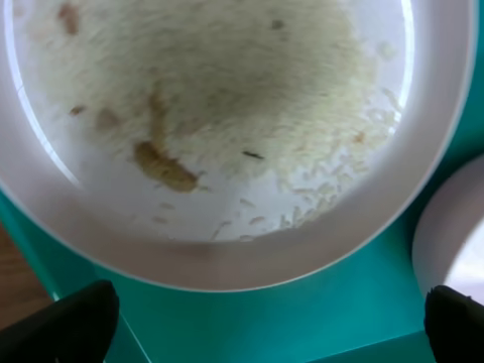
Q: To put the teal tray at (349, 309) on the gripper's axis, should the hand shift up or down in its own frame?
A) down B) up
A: A)
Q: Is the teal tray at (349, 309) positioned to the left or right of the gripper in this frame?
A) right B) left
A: A)
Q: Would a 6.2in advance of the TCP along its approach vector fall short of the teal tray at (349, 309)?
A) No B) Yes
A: A)
